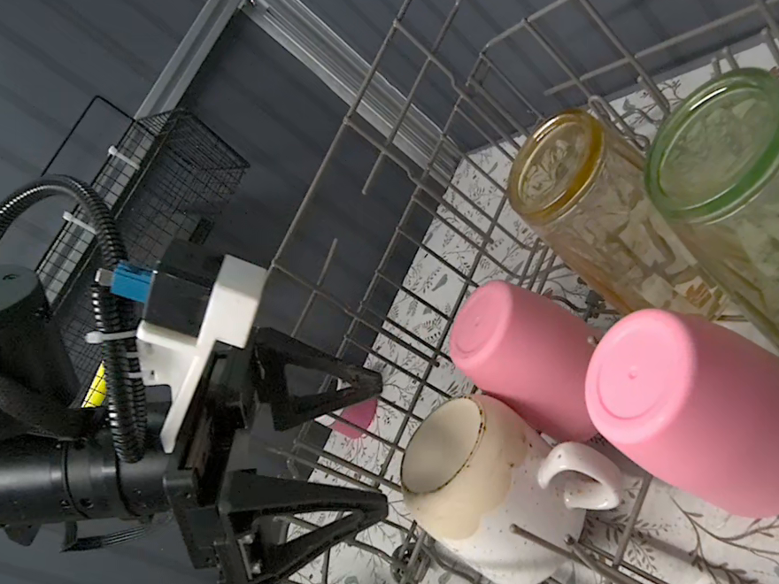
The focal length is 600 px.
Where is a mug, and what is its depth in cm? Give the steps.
Pixel: (489, 481)
Edges: (418, 427), (577, 538)
Size in pixels = √((577 - 418)² + (538 - 427)²) = 194 px
Real size ≈ 11.5 cm
Depth = focal length × real size / size in pixels = 600 × 11.5 / 194 = 35.6 cm
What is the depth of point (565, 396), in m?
0.377
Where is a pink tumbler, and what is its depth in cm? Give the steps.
Pixel: (720, 418)
Edges: (675, 486), (747, 340)
Size in pixels = √((747 - 675)² + (486 - 340)²) = 163 px
Real size ≈ 6.8 cm
Depth = focal length × real size / size in pixels = 600 × 6.8 / 163 = 25.0 cm
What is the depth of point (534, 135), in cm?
33.5
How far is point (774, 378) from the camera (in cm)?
26.0
